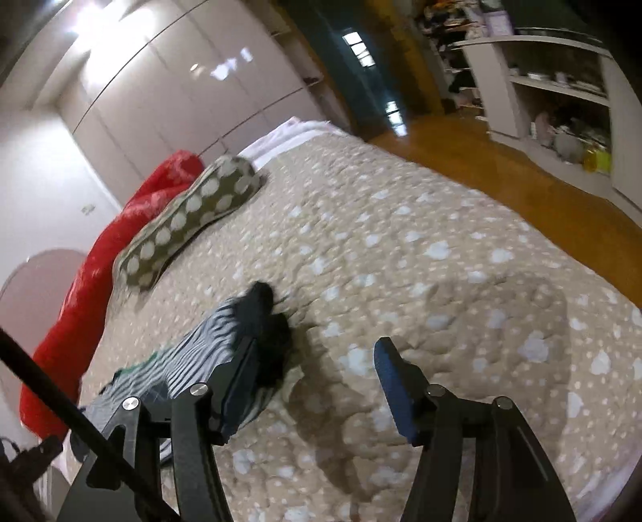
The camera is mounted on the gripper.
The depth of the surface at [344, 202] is 248 mm.
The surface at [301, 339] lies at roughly 164 mm from the camera.
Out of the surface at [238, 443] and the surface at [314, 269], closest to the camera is the surface at [238, 443].
